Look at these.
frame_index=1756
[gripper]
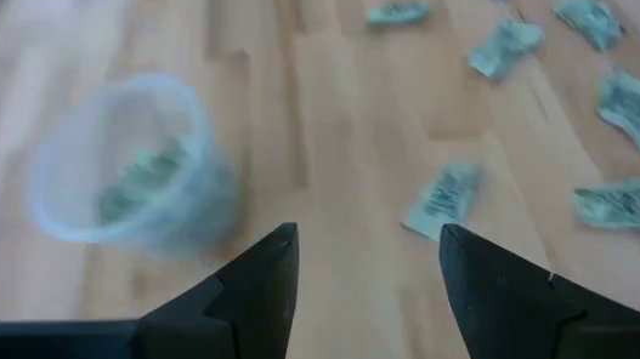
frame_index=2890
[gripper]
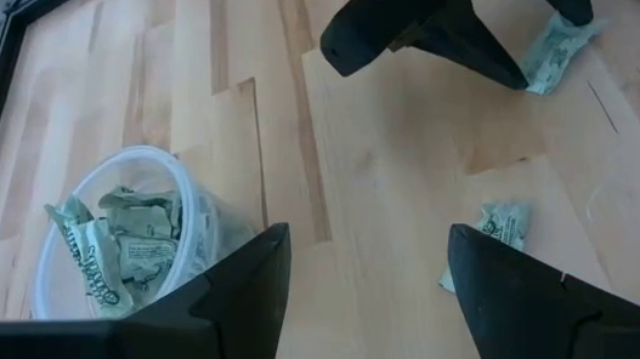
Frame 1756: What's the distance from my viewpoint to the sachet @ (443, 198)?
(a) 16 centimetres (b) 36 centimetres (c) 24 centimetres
c
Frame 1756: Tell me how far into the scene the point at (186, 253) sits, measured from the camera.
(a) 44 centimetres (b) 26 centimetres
b
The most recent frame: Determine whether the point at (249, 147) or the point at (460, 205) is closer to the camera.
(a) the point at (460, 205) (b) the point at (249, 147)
a
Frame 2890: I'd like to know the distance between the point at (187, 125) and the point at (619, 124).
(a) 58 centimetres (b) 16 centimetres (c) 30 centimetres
c
